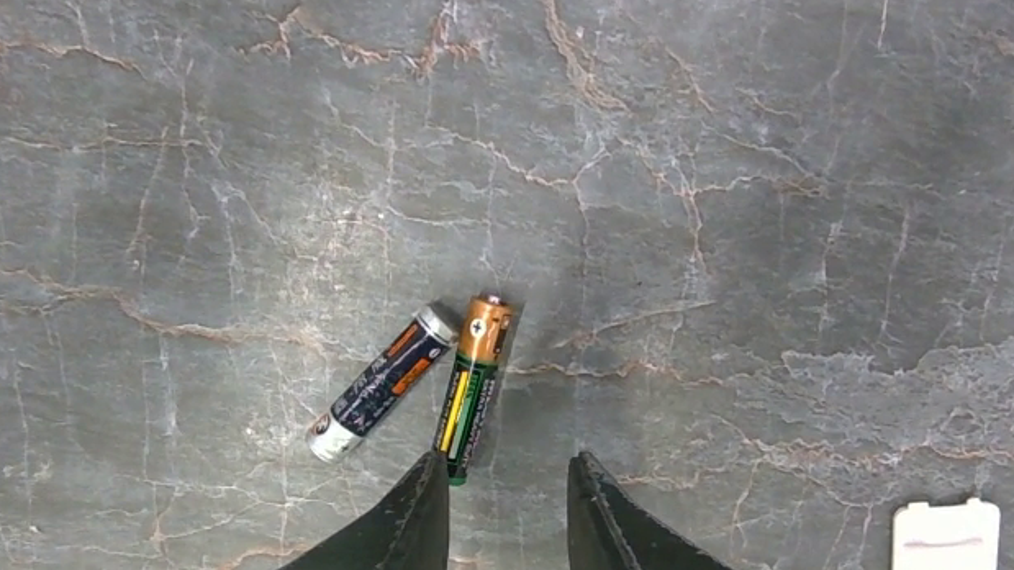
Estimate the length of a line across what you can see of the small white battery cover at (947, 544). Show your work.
Actual span ≈ 2.4 cm
Opposite edges: (893, 544), (998, 544)
Span in pixels = 998 - 893 = 105 px
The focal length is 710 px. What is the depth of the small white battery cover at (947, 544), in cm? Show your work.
Depth = focal length · actual span / span in pixels = 710 · 2.4 / 105 = 16.2 cm
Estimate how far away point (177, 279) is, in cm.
15.9
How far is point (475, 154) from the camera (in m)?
0.152
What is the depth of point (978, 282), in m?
0.154
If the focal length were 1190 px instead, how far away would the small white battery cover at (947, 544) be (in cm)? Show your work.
Depth = focal length · actual span / span in pixels = 1190 · 2.4 / 105 = 27.2 cm
